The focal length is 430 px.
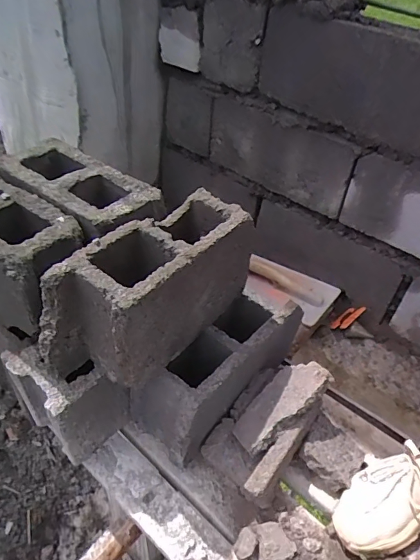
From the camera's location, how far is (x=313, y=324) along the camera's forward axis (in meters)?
1.092

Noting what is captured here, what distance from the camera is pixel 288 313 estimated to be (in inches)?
30.26

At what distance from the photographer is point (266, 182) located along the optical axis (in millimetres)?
1172

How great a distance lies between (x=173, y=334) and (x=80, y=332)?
134 millimetres

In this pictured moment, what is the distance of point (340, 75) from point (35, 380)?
82.5 cm

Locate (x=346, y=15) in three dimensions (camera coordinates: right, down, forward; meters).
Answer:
(0.280, -0.542, 0.883)

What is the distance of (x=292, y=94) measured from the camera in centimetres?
100.0

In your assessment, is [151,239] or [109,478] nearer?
[151,239]

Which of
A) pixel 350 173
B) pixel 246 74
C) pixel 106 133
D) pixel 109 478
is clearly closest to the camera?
pixel 109 478

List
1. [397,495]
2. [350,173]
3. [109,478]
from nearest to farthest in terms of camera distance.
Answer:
[397,495] → [109,478] → [350,173]

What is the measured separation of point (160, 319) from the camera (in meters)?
0.574

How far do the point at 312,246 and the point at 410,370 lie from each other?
38.7 centimetres

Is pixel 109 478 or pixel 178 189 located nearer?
pixel 109 478

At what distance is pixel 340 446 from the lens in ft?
2.435

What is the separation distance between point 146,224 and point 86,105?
2.180 ft

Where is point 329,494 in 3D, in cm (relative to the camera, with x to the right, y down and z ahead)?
(20.0, 35.9, 72.2)

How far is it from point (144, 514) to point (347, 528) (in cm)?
32.0

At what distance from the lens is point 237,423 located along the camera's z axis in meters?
0.731

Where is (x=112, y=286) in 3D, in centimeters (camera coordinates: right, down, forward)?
(-11.7, 0.8, 51.8)

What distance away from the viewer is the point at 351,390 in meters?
1.045

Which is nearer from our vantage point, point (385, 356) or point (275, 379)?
point (275, 379)

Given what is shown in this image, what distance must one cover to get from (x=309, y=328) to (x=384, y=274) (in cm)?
22.3

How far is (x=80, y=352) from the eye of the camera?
25.41 inches
